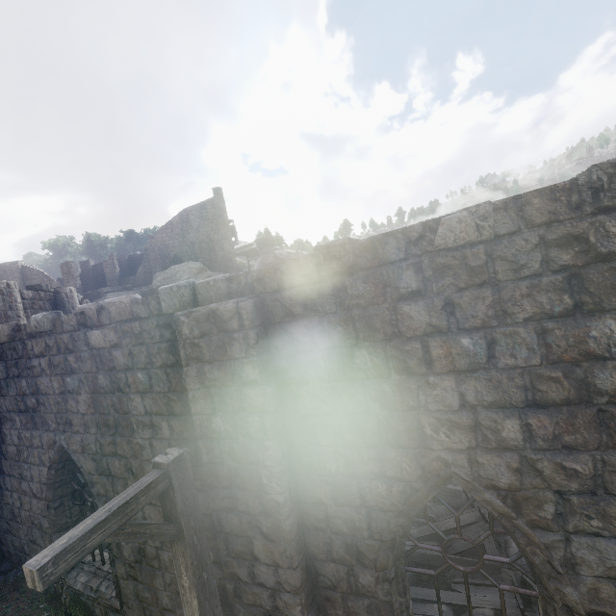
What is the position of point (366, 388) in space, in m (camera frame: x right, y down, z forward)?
(0.68, 0.94, 3.62)

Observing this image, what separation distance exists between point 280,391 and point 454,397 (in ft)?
6.94

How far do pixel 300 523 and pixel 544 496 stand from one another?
9.64 ft

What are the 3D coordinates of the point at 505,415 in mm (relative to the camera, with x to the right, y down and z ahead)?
(1965, 1066, 3061)

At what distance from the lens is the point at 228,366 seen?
400 centimetres

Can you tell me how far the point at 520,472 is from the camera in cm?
306

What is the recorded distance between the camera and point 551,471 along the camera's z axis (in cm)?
295

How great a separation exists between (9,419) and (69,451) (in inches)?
106

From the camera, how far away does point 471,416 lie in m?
3.20

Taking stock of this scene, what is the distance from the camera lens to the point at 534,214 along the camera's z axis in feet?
9.00

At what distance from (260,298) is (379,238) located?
5.52ft

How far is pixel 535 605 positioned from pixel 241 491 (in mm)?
5987

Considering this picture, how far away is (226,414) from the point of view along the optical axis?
4.12 m

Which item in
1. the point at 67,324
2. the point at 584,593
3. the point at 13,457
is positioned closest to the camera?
the point at 584,593

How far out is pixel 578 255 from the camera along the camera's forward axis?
105 inches

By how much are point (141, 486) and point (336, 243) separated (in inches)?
130

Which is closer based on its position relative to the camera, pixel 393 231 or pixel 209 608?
pixel 393 231

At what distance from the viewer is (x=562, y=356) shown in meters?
2.79

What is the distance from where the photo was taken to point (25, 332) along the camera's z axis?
6664mm

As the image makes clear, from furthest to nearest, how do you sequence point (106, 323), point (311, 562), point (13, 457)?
1. point (13, 457)
2. point (106, 323)
3. point (311, 562)

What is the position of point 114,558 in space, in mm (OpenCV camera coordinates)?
(-3847, 4973, 6109)

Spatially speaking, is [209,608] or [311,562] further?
[311,562]
